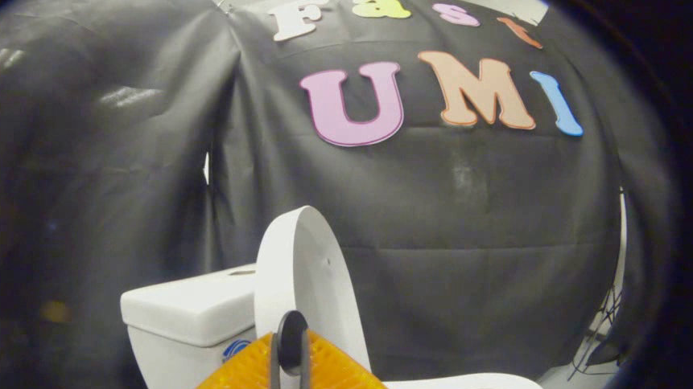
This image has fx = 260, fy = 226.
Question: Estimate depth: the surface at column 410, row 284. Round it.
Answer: Depth: 66cm.

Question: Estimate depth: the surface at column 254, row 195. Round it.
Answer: Depth: 70cm.

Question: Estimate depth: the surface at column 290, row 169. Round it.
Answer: Depth: 80cm.

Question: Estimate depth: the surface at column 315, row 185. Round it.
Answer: Depth: 78cm.

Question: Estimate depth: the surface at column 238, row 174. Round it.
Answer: Depth: 68cm.

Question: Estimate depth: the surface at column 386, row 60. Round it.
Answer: Depth: 78cm.

